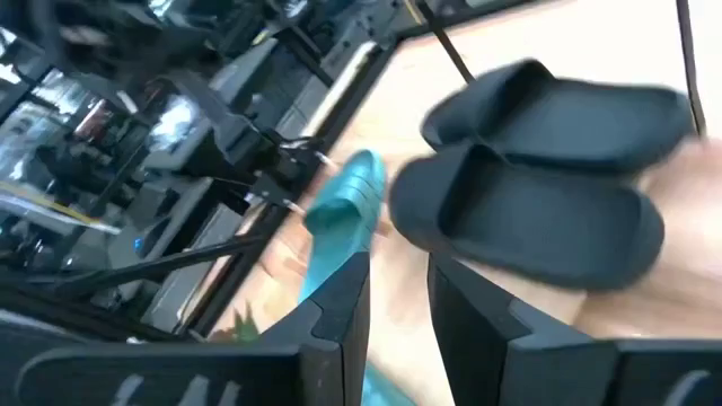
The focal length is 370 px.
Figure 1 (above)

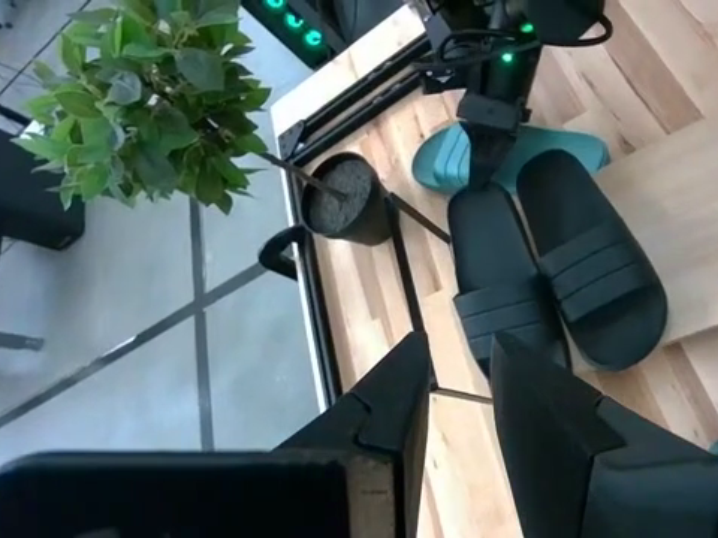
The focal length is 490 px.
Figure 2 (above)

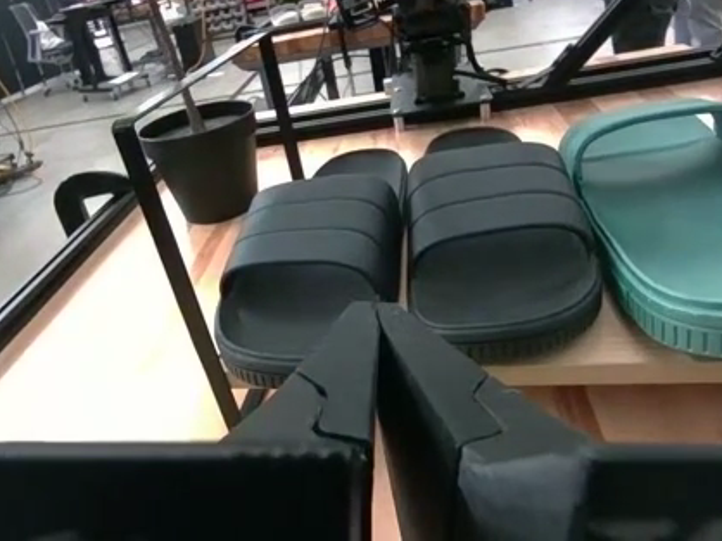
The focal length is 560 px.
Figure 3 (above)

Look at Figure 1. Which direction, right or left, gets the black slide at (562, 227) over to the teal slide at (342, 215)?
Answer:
left
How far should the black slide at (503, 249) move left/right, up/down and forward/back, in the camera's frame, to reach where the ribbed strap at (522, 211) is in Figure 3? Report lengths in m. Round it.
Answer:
right: 0.01m; up: 0.02m; forward: 0.00m
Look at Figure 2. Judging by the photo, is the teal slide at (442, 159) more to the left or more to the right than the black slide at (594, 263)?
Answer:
left
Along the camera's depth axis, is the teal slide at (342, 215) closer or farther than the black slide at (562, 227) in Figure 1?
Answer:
farther
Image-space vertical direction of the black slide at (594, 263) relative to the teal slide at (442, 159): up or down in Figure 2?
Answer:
down
